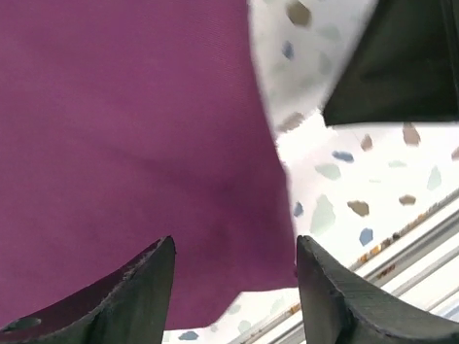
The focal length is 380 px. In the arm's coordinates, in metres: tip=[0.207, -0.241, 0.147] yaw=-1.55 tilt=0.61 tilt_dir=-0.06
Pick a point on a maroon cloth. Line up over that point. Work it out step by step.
Maroon cloth: pixel (105, 117)
Going straight down, the gripper lands at: (232, 170)
Gap right in the picture ≈ -0.085 m
Gap up in the picture ≈ 0.038 m
Picture right, in the arm's axes = (cos(yaw), sin(yaw)) = (cos(-1.55), sin(-1.55)) = (0.021, -1.000)
Picture up, in the arm's axes = (-sin(yaw), cos(yaw)) = (1.000, 0.021)
Move = gap right × picture right + gap up × picture up = -0.085 × (0.021, -1.000) + 0.038 × (1.000, 0.021) = (0.036, 0.086) m
Goal = tip + move = (0.207, -0.241) + (0.036, 0.086) = (0.243, -0.155) m
Distance to move = √(0.036² + 0.086²) = 0.093 m
Lined up to begin with (within 0.02 m)? 0.093 ≥ 0.02, so no
